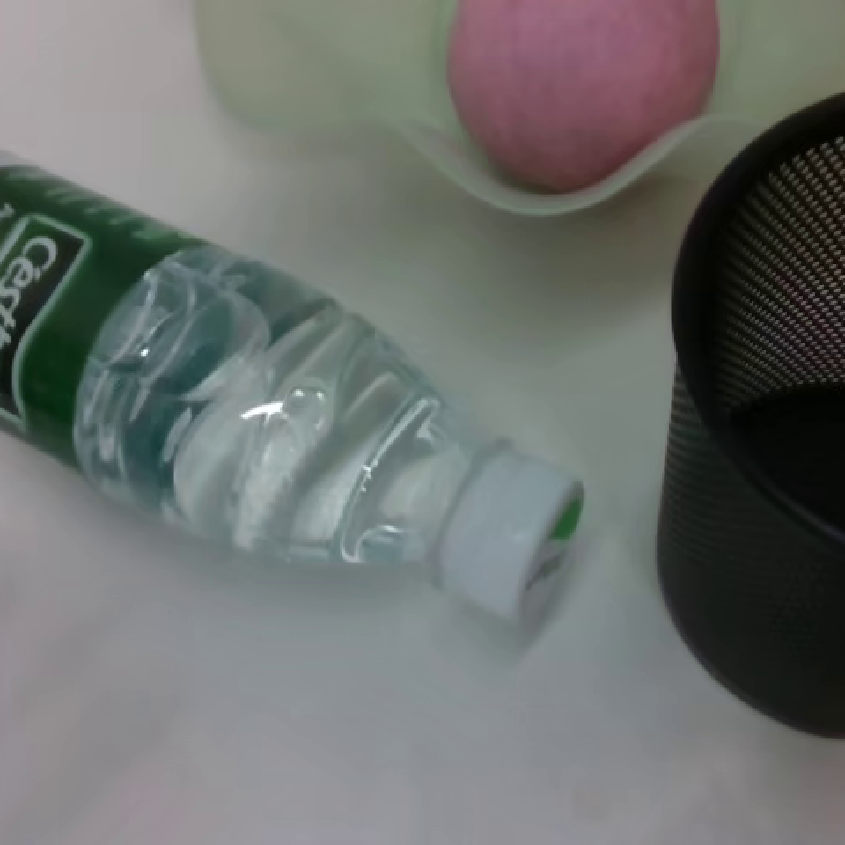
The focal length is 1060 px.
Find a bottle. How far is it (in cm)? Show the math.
Location: (208, 388)
Opposite edges: (173, 523), (280, 274)
Span in pixels = sqrt((280 - 173)^2 + (523 - 274)^2) = 271 px
Physical span: about 5.6 cm
Depth = focal length * physical span / span in pixels = 1060 * 5.6 / 271 = 21.9 cm
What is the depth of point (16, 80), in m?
0.328
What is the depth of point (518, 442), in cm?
25.6
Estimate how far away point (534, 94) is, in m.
0.241
